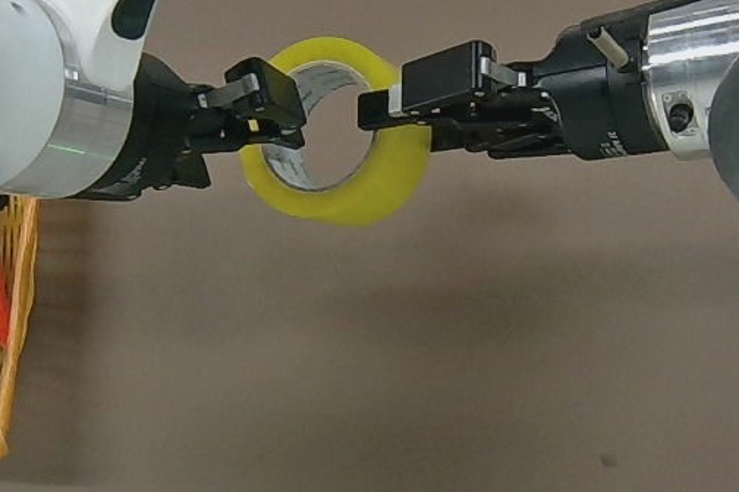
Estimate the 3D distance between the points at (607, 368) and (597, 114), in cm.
37.6
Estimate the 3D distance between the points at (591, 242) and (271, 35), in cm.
32.6
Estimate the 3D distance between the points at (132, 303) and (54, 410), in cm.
11.0
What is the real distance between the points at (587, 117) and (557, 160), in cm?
33.8
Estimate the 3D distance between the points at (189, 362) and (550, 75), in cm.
45.7
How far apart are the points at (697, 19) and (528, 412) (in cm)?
44.0
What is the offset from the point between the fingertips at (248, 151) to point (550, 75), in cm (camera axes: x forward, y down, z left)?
-10.7, -3.1, -17.7
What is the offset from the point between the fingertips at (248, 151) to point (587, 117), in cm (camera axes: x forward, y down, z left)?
-11.1, -0.8, -19.5
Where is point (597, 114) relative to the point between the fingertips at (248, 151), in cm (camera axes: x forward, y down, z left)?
-11.5, -0.9, -20.0
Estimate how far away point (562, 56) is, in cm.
52.3
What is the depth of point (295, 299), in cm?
84.8
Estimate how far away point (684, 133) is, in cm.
50.0
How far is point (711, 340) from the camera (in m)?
0.847
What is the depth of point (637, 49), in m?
0.501
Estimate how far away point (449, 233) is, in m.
0.852
